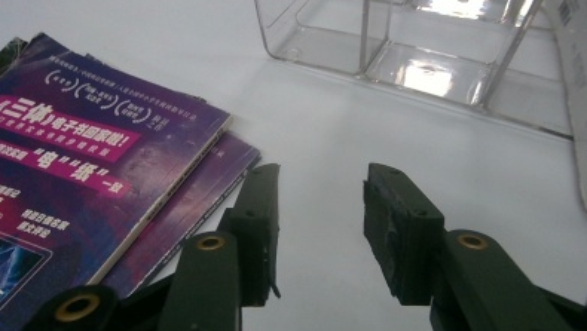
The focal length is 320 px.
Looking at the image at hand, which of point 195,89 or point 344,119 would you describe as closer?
point 344,119

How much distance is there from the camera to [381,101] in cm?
21.1

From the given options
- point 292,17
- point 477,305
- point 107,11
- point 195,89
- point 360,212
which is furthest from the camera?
point 107,11

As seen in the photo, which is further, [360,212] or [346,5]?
[346,5]

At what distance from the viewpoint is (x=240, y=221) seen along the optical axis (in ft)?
0.243

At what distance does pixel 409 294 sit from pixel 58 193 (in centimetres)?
18.9

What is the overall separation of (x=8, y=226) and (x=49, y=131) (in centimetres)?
6.8

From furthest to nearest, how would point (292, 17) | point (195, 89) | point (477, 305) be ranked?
point (292, 17) → point (195, 89) → point (477, 305)

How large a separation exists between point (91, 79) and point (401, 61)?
223 mm

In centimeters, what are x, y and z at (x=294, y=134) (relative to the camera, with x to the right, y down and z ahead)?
(0.1, -2.0, 20.5)

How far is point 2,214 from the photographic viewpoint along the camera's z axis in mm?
176

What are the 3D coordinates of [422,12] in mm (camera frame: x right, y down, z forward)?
(104, -123, 258)

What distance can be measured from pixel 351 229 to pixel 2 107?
255 mm

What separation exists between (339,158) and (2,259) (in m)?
0.181

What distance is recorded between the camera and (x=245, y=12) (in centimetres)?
29.5

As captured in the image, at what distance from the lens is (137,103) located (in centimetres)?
21.4

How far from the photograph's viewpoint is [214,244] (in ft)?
0.233

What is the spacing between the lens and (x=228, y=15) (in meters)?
0.297

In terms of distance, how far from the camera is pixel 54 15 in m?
0.340

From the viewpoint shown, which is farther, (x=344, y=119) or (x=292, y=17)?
(x=292, y=17)

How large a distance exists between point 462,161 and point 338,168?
6.9cm

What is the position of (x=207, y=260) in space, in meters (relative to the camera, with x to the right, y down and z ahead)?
(-0.017, 0.019, 0.064)

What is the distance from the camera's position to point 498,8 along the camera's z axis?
248 millimetres
